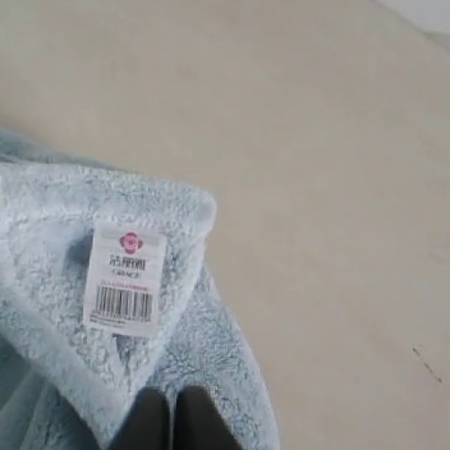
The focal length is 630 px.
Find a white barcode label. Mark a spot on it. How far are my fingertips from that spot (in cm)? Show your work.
Where the fingertips would meet: pixel (175, 432), depth: about 12.0 cm
White barcode label: pixel (123, 283), depth: about 25.1 cm
Ahead = object depth - fingertip depth = 25.1 - 12.0 = 13.1 cm
Right of the fingertips: about -2.1 cm
Down from the fingertips: about -2.5 cm
Total distance = sqrt(ahead^2 + right^2 + down^2) = sqrt(13.1^2 + (-2.1)^2 + (-2.5)^2) = 13.5 cm
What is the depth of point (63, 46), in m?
0.40
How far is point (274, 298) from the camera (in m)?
0.34
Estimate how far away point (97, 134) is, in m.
0.38
